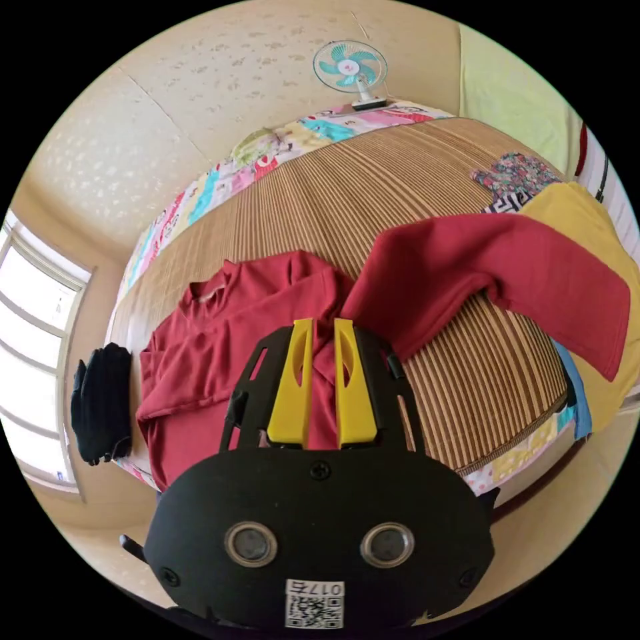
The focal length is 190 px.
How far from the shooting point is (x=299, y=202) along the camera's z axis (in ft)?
1.121

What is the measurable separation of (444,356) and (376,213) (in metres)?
0.241

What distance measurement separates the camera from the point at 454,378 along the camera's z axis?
158 mm

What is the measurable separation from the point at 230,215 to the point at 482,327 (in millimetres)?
609

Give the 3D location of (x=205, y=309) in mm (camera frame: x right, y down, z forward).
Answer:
(-215, -32, 319)

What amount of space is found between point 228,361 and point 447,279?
0.969 feet

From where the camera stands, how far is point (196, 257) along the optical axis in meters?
0.431

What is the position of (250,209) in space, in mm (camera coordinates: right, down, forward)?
(-175, -303, 415)

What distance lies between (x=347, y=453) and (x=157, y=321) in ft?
1.882

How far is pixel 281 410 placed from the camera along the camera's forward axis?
0.219 ft

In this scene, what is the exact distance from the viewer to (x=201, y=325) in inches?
12.21

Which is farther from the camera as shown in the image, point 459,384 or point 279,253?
point 279,253

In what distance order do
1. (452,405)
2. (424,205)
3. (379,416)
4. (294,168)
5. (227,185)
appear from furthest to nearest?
(227,185), (294,168), (424,205), (452,405), (379,416)

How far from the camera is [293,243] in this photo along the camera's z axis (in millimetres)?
303

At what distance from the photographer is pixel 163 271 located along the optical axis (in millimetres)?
503

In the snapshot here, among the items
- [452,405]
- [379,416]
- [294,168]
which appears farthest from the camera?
[294,168]

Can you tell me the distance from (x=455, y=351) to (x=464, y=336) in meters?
0.021

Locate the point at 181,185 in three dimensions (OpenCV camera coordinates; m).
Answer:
(-0.942, -0.968, 0.861)

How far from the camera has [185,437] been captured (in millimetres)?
239

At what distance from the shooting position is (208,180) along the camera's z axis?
0.760m

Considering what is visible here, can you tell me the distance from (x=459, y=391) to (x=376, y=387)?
0.485 ft

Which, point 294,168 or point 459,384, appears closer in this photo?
point 459,384

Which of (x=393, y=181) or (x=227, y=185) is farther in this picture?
(x=227, y=185)
